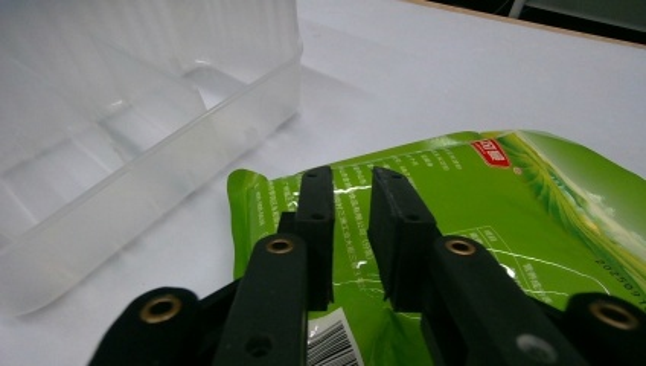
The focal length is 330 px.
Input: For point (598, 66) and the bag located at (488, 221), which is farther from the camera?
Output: point (598, 66)
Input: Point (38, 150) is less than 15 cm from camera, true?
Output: no
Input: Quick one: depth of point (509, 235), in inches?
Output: 6.0 in
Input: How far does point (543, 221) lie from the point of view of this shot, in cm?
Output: 15.8 cm
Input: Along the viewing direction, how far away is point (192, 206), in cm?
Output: 20.2 cm
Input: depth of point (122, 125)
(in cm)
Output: 25.4 cm
